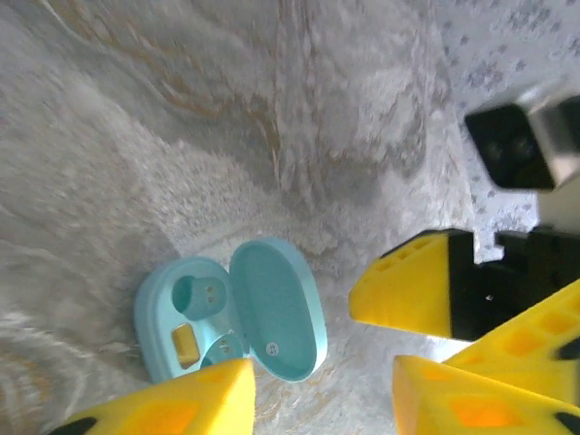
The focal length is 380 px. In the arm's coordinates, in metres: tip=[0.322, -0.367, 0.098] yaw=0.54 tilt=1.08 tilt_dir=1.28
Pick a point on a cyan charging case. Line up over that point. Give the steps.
Cyan charging case: pixel (201, 316)
Where the gripper would land: (166, 356)
Offset right in the image ≈ 0.014 m
Offset up in the image ≈ 0.013 m
Image right, in the arm's axes = (cos(yaw), sin(yaw)) = (cos(0.54), sin(0.54)) = (0.858, 0.514)
Image up, in the arm's axes = (-sin(yaw), cos(yaw)) = (-0.514, 0.858)
Move = offset right × image right + offset up × image up = 0.014 × (0.858, 0.514) + 0.013 × (-0.514, 0.858) = (0.005, 0.018) m
Goal = tip + move = (0.322, -0.367) + (0.005, 0.018) = (0.327, -0.349) m
Distance to move = √(0.005² + 0.018²) = 0.019 m
Lined up to begin with (within 0.02 m)? 0.019 < 0.02, so yes
